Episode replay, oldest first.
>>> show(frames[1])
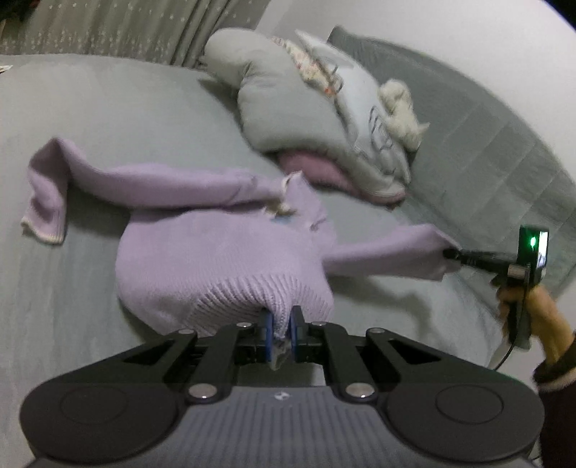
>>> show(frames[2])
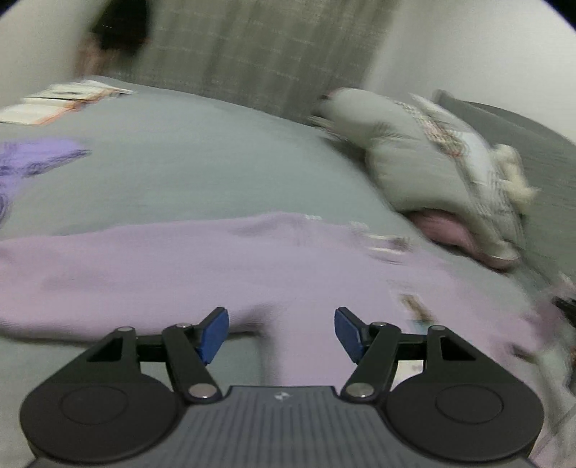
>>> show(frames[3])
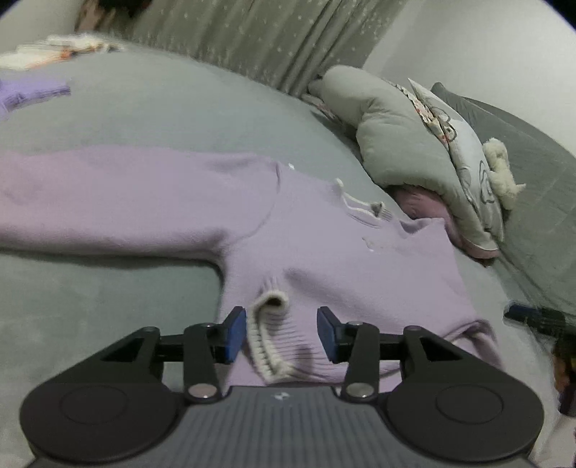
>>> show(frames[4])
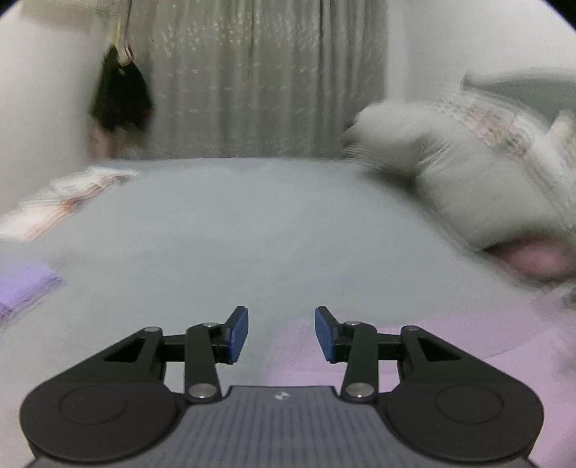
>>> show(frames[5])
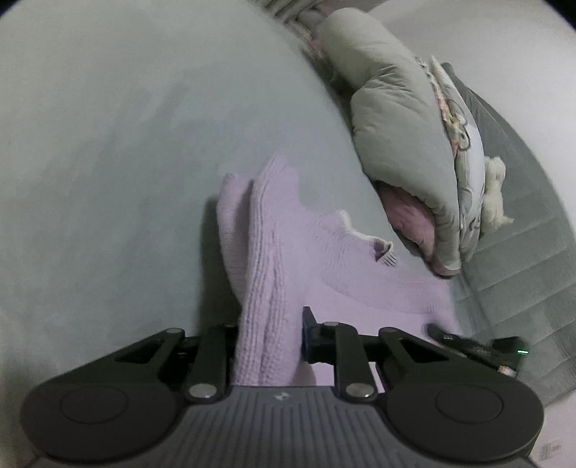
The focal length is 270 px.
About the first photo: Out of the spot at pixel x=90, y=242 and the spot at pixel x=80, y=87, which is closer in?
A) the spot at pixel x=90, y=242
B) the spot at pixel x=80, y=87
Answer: A
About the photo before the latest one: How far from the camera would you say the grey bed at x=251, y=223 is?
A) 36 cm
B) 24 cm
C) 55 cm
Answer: C
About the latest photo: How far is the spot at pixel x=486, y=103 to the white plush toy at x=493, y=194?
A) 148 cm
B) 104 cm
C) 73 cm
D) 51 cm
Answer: C
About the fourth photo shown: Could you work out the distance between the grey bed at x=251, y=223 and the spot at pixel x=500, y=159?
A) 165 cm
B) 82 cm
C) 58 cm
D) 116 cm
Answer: C
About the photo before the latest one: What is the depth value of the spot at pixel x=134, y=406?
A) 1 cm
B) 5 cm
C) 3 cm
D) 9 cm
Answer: B
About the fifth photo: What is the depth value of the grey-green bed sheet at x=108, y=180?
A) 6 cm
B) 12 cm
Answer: B
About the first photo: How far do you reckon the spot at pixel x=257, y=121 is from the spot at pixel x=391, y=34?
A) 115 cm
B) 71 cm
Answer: A
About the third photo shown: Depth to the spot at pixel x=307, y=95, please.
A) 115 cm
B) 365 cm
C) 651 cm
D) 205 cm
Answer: D
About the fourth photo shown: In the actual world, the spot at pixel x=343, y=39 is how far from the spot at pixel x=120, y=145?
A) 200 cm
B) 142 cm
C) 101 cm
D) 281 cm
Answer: A
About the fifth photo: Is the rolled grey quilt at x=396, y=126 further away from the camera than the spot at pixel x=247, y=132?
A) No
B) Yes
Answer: B
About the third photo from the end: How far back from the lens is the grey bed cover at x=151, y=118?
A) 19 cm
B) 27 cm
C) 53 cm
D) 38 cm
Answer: D
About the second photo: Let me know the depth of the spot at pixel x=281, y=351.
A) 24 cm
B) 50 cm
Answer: A
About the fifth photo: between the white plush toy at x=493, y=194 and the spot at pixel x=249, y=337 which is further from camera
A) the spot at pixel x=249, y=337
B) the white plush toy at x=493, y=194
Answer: B
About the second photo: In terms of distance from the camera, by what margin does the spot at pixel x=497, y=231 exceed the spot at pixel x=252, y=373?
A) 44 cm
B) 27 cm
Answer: A
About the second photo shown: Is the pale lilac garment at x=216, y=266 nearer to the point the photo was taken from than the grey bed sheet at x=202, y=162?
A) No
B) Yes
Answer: B
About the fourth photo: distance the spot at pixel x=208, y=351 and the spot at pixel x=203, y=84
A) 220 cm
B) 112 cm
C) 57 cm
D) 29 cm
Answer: A
